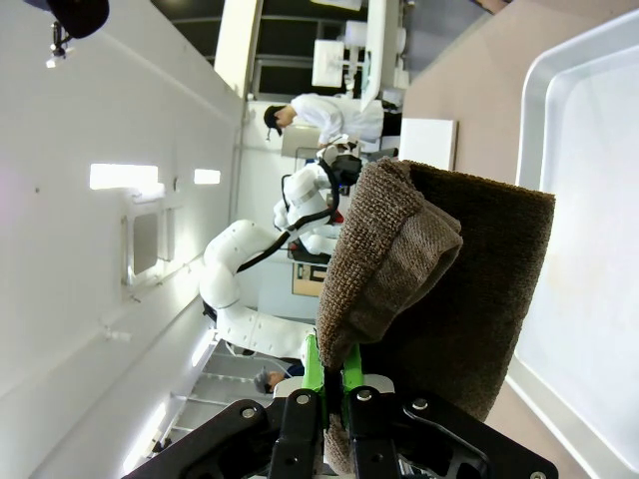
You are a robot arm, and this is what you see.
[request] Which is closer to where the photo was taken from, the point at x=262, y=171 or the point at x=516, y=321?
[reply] Looks like the point at x=516, y=321.
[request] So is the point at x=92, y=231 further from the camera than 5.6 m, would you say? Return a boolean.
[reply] false
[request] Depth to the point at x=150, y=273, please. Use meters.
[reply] The depth is 3.2 m.
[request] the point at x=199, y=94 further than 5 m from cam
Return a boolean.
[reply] false
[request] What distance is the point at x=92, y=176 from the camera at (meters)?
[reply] 2.2 m or so.
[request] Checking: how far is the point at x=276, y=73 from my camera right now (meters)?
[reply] The depth is 5.9 m.
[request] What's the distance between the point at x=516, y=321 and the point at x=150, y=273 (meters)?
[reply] I'd say 3.5 m.
